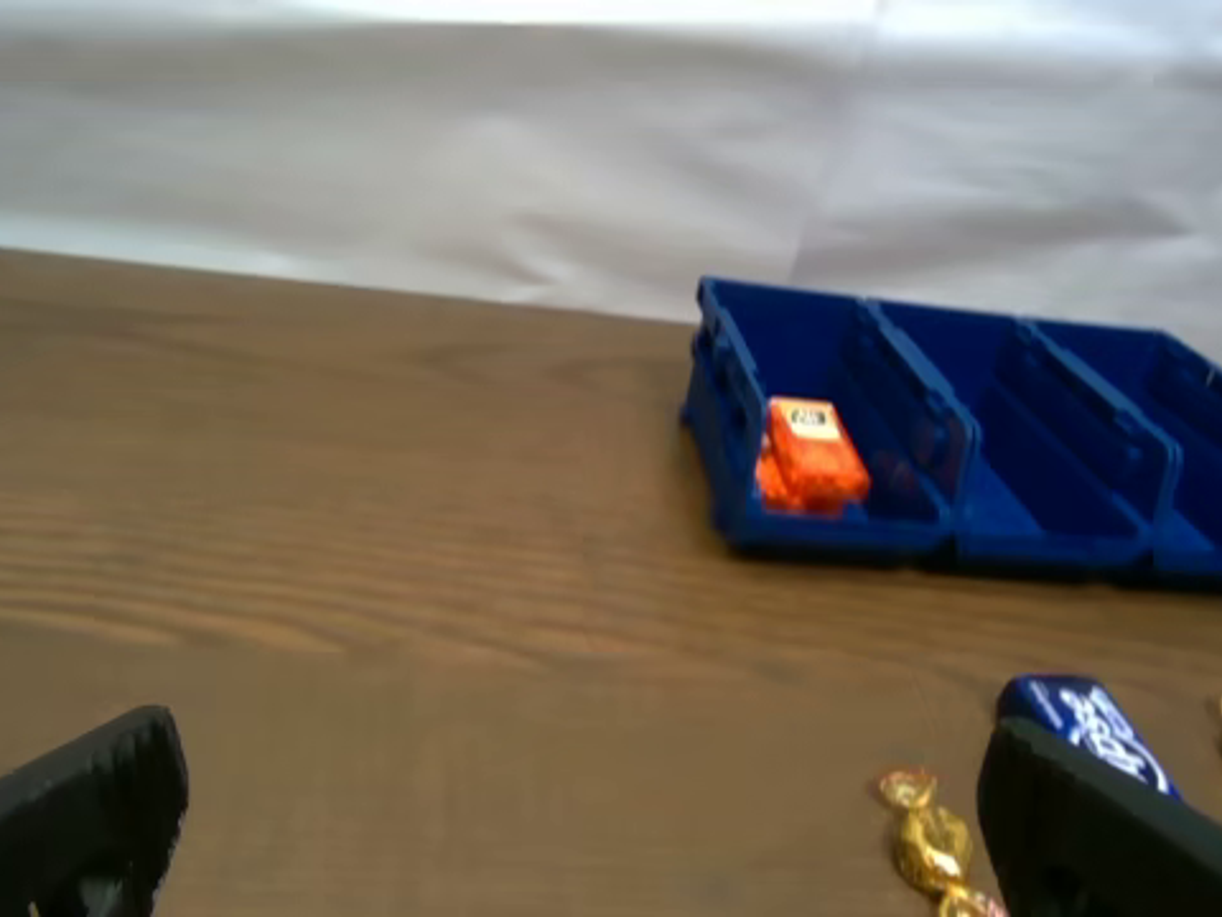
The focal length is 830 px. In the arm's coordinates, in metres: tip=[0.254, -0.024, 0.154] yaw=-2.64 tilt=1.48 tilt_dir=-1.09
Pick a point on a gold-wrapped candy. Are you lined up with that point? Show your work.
Gold-wrapped candy: at (930, 831)
Where the gripper would land if lowered straight down: below the image
Error right in the image ≈ 0.147 m
Error up in the image ≈ 0.112 m
Image right, in the arm's axes = (cos(yaw), sin(yaw)) = (cos(-2.64), sin(-2.64)) = (-0.877, -0.481)
Image up, in the arm's axes = (-sin(yaw), cos(yaw)) = (0.481, -0.877)
Move = error right × image right + error up × image up = 0.147 × (-0.877, -0.481) + 0.112 × (0.481, -0.877) = (-0.075, -0.169) m
Target = tip + move = (0.254, -0.024) + (-0.075, -0.169) = (0.179, -0.193) m
Distance to move = √((-0.075)² + (-0.169)²) = 0.185 m
Lined up (within 0.02 m)? 0.185 ≥ 0.02, so no
